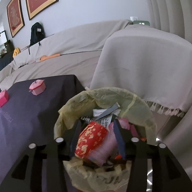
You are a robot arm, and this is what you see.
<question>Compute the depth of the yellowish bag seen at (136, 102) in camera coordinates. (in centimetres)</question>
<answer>Depth: 22 cm.</answer>
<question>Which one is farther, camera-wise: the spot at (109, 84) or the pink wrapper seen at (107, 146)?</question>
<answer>The spot at (109, 84) lies farther out.</answer>
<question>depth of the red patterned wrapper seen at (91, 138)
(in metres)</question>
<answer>0.18 m or so.</answer>
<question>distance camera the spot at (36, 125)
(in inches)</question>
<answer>Its depth is about 8 in.</answer>
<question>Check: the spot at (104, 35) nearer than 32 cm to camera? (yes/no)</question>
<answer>No.</answer>
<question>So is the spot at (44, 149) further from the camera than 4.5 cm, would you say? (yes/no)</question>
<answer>Yes.</answer>
